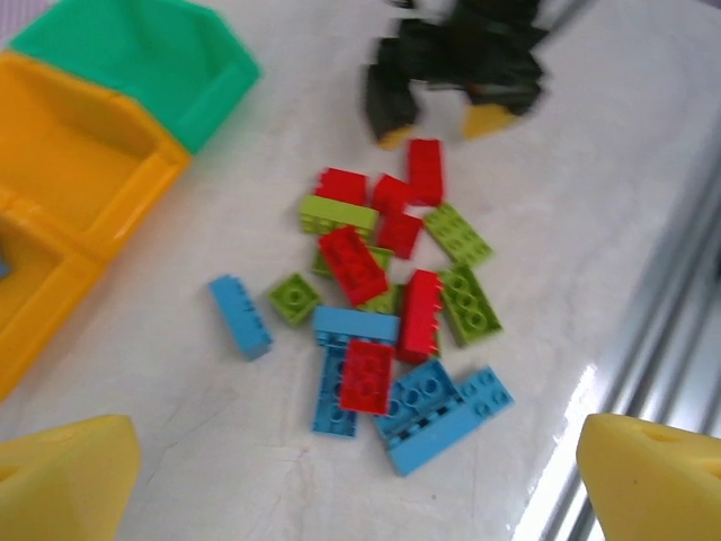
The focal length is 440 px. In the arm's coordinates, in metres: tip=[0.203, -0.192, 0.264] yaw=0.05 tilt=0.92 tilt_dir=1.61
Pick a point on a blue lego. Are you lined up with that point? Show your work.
Blue lego: pixel (249, 331)
Going straight down, the gripper lands at: (355, 476)
Error right in the picture ≈ -0.077 m
Error up in the picture ≈ 0.097 m
Picture right, in the arm's axes = (cos(yaw), sin(yaw)) = (cos(0.05), sin(0.05)) = (0.999, 0.050)
Picture up, in the arm's axes = (-sin(yaw), cos(yaw)) = (-0.050, 0.999)
Move = error right × picture right + error up × picture up = -0.077 × (0.999, 0.050) + 0.097 × (-0.050, 0.999) = (-0.082, 0.093) m
New position = tip + move = (0.203, -0.192) + (-0.082, 0.093) = (0.121, -0.099) m
Length of the move = √((-0.082)² + 0.093²) = 0.124 m
Lined up (within 0.02 m)? 0.124 ≥ 0.02, so no
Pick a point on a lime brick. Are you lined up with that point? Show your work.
Lime brick: pixel (446, 225)
Going straight down, the gripper lands at: (355, 476)
Error right in the picture ≈ 0.082 m
Error up in the picture ≈ 0.199 m
Picture right, in the arm's axes = (cos(yaw), sin(yaw)) = (cos(0.05), sin(0.05)) = (0.999, 0.050)
Picture up, in the arm's axes = (-sin(yaw), cos(yaw)) = (-0.050, 0.999)
Move = error right × picture right + error up × picture up = 0.082 × (0.999, 0.050) + 0.199 × (-0.050, 0.999) = (0.072, 0.203) m
New position = tip + move = (0.203, -0.192) + (0.072, 0.203) = (0.275, 0.011) m
Length of the move = √(0.072² + 0.203²) = 0.215 m
Lined up (within 0.02 m)? 0.215 ≥ 0.02, so no
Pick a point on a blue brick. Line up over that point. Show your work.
Blue brick: pixel (336, 326)
Going straight down, the gripper lands at: (355, 476)
Error right in the picture ≈ -0.013 m
Error up in the picture ≈ 0.101 m
Picture right, in the arm's axes = (cos(yaw), sin(yaw)) = (cos(0.05), sin(0.05)) = (0.999, 0.050)
Picture up, in the arm's axes = (-sin(yaw), cos(yaw)) = (-0.050, 0.999)
Move = error right × picture right + error up × picture up = -0.013 × (0.999, 0.050) + 0.101 × (-0.050, 0.999) = (-0.018, 0.100) m
New position = tip + move = (0.203, -0.192) + (-0.018, 0.100) = (0.185, -0.092) m
Length of the move = √((-0.018)² + 0.100²) = 0.102 m
Already lined up (within 0.02 m)? 0.102 ≥ 0.02, so no
